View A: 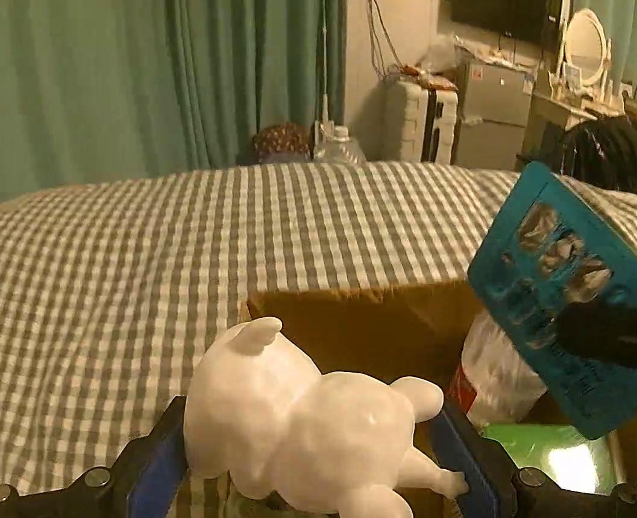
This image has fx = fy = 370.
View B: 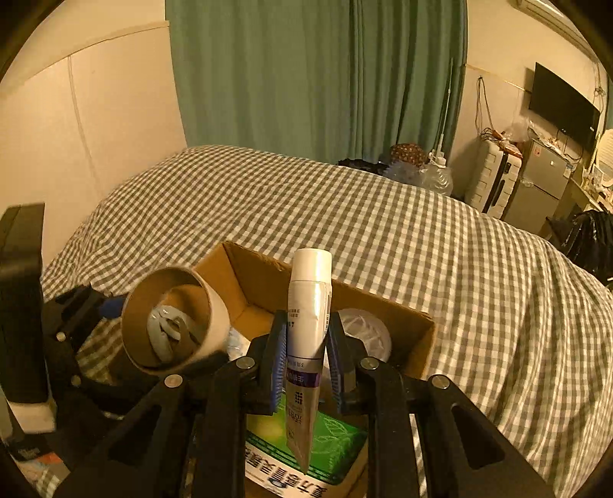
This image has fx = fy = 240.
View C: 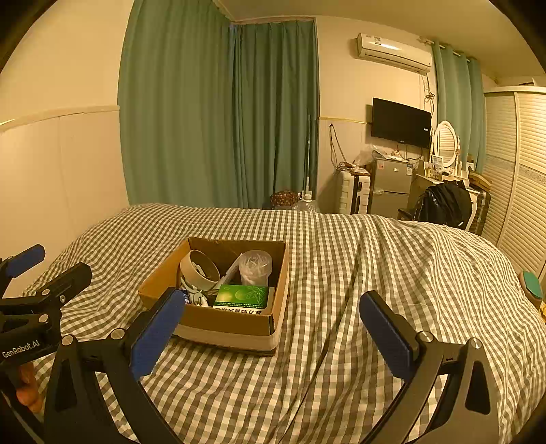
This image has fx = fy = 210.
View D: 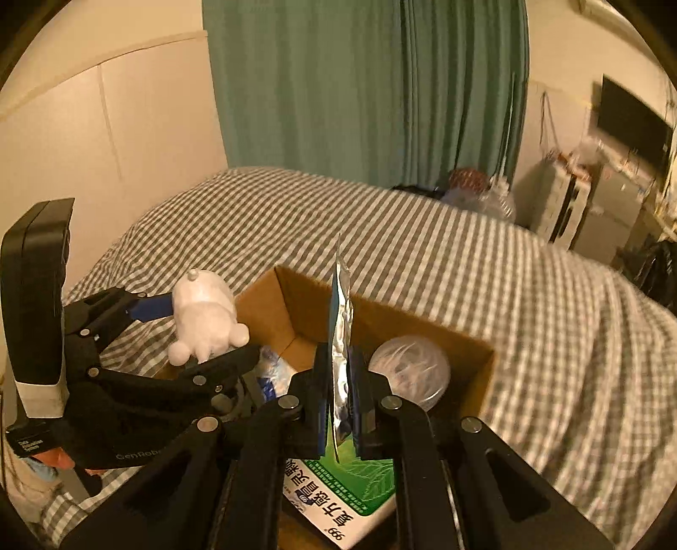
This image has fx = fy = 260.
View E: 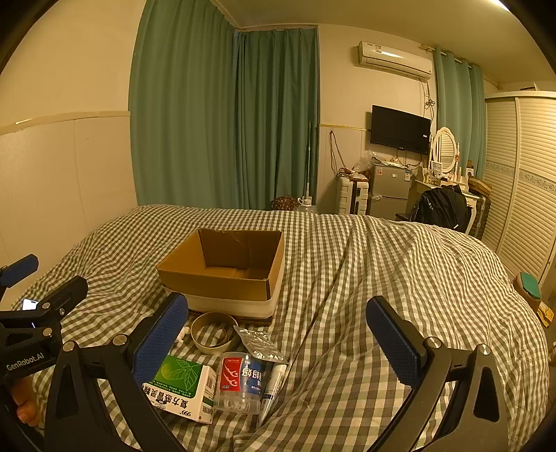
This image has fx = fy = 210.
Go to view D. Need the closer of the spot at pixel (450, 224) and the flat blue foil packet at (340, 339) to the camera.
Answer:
flat blue foil packet at (340, 339)
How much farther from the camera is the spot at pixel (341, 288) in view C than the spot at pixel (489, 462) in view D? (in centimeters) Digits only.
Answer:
32.0
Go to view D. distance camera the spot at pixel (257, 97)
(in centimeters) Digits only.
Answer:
71.4
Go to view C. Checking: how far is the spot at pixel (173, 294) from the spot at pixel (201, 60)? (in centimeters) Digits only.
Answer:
186.4
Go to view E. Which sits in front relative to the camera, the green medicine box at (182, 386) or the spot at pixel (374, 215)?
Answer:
green medicine box at (182, 386)
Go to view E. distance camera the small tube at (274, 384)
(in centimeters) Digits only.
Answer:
22.9
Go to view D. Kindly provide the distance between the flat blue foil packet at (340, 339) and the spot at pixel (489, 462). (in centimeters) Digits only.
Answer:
7.1
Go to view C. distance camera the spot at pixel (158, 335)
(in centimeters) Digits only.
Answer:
7.6
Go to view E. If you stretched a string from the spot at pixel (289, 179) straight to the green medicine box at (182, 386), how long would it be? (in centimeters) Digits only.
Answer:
213.4
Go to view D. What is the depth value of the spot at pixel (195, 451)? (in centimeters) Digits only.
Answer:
5.1
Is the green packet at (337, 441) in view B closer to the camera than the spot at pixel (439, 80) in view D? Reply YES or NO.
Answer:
YES
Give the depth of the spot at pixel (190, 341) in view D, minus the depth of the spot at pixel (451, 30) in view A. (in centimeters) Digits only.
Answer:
-137.1
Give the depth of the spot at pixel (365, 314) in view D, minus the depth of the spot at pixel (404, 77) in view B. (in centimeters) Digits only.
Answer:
-101.1
